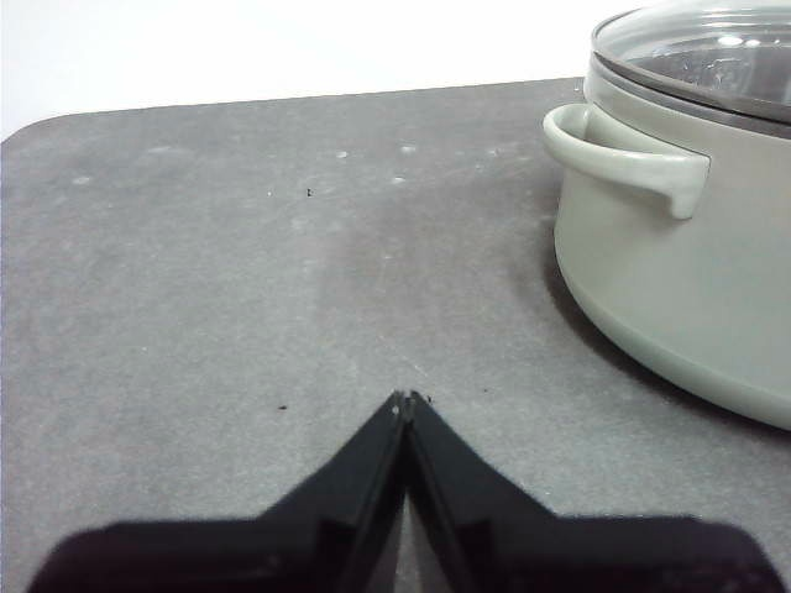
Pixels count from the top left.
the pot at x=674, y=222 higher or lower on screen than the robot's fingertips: higher
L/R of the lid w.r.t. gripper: right
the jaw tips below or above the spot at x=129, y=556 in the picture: above
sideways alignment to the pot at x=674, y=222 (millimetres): right: 104
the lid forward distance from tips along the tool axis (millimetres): 240
